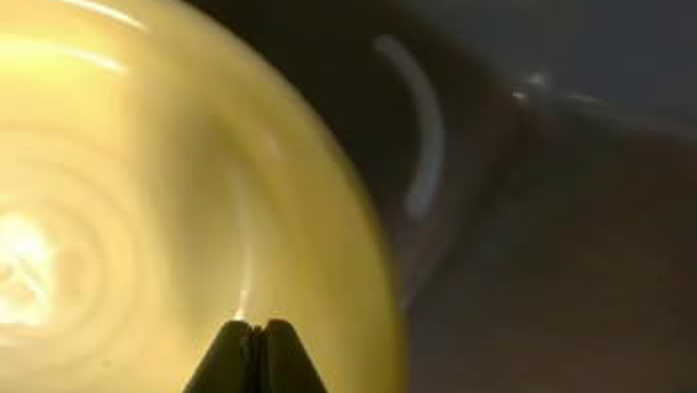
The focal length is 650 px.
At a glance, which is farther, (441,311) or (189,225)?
(441,311)

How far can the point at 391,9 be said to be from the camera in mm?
132

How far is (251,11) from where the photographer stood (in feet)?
0.407

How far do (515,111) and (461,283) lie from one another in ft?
0.134

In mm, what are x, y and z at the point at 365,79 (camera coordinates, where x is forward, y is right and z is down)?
(135, 3, -24)

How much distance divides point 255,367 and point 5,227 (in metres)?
0.070

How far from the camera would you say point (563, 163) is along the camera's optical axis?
0.154m

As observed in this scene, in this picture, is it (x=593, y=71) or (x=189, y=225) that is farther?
(x=593, y=71)

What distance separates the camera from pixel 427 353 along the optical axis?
0.523ft

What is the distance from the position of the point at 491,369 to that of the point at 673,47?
0.084 m

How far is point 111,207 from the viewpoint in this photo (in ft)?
0.402

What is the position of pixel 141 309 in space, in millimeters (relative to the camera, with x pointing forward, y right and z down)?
(130, -42, 23)

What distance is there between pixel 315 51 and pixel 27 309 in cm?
7.8

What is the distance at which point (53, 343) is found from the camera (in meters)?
0.128

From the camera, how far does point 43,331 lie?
12.6 cm

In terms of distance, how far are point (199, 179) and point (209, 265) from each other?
0.059ft

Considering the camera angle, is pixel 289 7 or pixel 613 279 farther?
pixel 613 279

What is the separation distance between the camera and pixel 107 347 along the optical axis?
0.130 m

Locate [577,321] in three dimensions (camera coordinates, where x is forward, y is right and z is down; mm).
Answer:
(168, 54, 29)

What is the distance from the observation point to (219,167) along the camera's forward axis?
12.3 centimetres
